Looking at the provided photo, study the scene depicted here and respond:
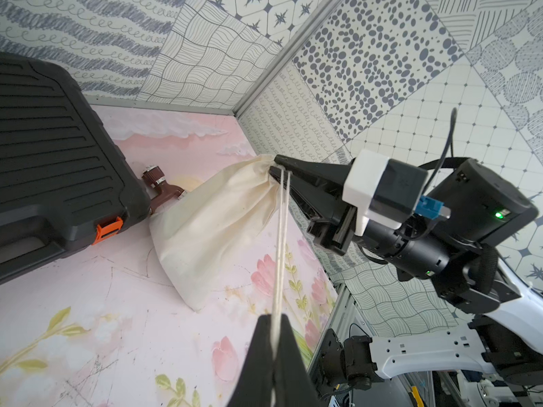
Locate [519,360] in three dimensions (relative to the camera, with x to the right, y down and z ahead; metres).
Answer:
(0.364, 0.215, 0.337)

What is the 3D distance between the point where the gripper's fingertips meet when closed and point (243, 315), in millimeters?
442

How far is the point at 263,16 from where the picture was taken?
573mm

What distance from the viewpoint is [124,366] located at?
0.326 m

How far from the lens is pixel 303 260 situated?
0.739 meters

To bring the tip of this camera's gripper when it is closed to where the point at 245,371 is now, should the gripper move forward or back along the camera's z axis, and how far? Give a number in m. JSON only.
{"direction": "back", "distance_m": 0.029}

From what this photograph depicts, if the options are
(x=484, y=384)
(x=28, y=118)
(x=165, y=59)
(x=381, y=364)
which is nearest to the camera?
(x=28, y=118)

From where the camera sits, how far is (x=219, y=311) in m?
0.461

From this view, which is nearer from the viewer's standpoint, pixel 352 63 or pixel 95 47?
pixel 95 47

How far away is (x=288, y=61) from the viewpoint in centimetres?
77.0

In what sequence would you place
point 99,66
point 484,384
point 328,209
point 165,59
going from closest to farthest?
point 328,209, point 99,66, point 165,59, point 484,384

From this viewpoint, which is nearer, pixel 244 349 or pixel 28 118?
pixel 28 118

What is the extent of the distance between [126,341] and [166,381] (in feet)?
0.272

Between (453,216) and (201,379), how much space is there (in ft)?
1.398

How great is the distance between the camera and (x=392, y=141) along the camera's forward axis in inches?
26.29

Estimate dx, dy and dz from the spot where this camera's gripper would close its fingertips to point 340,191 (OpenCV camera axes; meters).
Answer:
(0.069, -0.060, 0.137)

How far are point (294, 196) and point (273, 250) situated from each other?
1.368 feet

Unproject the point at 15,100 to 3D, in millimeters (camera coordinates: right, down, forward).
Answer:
(-342, -129, 303)

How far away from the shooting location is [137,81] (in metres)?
0.525

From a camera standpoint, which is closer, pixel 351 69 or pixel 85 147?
pixel 85 147

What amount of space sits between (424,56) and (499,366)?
2.094 feet

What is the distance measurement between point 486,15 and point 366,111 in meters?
0.305

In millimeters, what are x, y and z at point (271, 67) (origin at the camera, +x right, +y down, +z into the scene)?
(0, -442, 783)

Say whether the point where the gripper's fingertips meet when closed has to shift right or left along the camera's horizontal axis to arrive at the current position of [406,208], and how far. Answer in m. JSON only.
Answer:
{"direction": "right", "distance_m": 0.086}

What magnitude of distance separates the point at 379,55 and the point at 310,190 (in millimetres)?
610

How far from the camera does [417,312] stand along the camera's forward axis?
0.755 meters

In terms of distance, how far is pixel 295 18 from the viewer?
650mm
